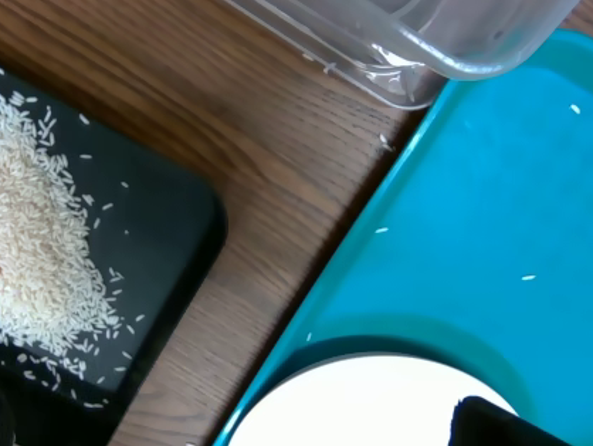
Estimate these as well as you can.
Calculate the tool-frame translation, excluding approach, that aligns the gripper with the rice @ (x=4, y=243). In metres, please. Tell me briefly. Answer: Move 0.133 m left and 0.042 m down.
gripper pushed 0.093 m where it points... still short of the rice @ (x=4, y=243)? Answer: yes
